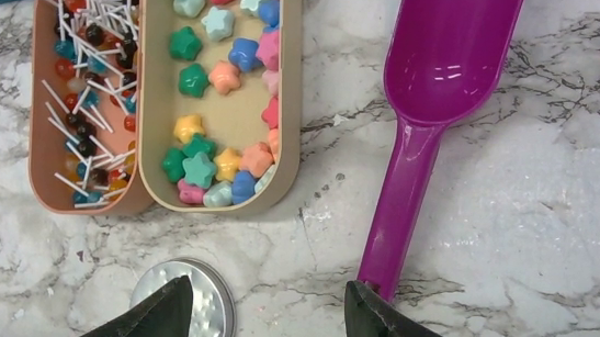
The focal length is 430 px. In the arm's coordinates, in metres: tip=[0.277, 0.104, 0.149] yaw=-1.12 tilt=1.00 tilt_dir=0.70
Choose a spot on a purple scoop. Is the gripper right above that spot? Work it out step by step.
Purple scoop: at (459, 14)
Going straight down, the gripper lands at: (352, 280)
Offset right in the picture ~ 0.070 m
Offset up in the picture ~ 0.140 m
Picture right, in the arm's axes = (cos(yaw), sin(yaw)) = (cos(-1.12), sin(-1.12)) = (0.436, -0.900)
Picture up, in the arm's axes = (-sin(yaw), cos(yaw)) = (0.900, 0.436)
Move = offset right * picture right + offset up * picture up = 0.070 * (0.436, -0.900) + 0.140 * (0.900, 0.436) = (0.157, -0.002) m
New position = tip + move = (0.277, 0.104) + (0.157, -0.002) = (0.434, 0.102) m
Length of the move = sqrt(0.157**2 + (-0.002)**2) = 0.157 m
Lined up (within 0.02 m)? 0.157 >= 0.02, so no
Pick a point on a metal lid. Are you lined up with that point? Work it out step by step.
Metal lid: at (212, 327)
Going straight down, the gripper lands at: (352, 280)
Offset right in the picture ~ -0.095 m
Offset up in the picture ~ -0.032 m
Picture right, in the arm's axes = (cos(yaw), sin(yaw)) = (cos(-1.12), sin(-1.12)) = (0.436, -0.900)
Picture up, in the arm's axes = (-sin(yaw), cos(yaw)) = (0.900, 0.436)
Move = offset right * picture right + offset up * picture up = -0.095 * (0.436, -0.900) + (-0.032) * (0.900, 0.436) = (-0.070, 0.072) m
New position = tip + move = (0.277, 0.104) + (-0.070, 0.072) = (0.207, 0.176) m
Length of the move = sqrt((-0.070)**2 + 0.072**2) = 0.100 m
Lined up (within 0.02 m)? 0.100 >= 0.02, so no
